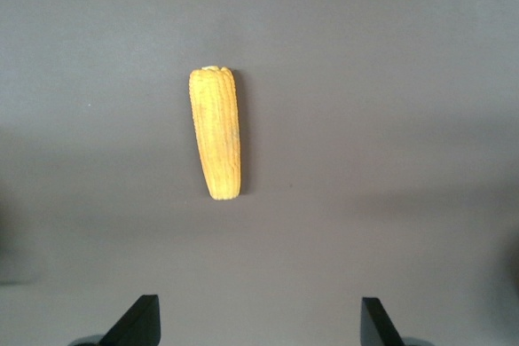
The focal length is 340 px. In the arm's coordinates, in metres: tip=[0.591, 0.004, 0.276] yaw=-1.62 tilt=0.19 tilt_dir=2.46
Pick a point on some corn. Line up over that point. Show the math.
Corn: pixel (211, 83)
Going straight down, the gripper lands at: (300, 168)
Offset right in the image ≈ -0.093 m
Offset up in the image ≈ 0.104 m
Image right, in the arm's axes = (cos(yaw), sin(yaw)) = (cos(-1.62), sin(-1.62)) = (-0.049, -0.999)
Image up, in the arm's axes = (-sin(yaw), cos(yaw)) = (0.999, -0.049)
Move = offset right × image right + offset up × image up = -0.093 × (-0.049, -0.999) + 0.104 × (0.999, -0.049) = (0.108, 0.088) m
New position = tip + move = (0.591, 0.004) + (0.108, 0.088) = (0.699, 0.092) m
Length of the move = √(0.108² + 0.088²) = 0.139 m
Lined up already (within 0.02 m)? 0.139 ≥ 0.02, so no
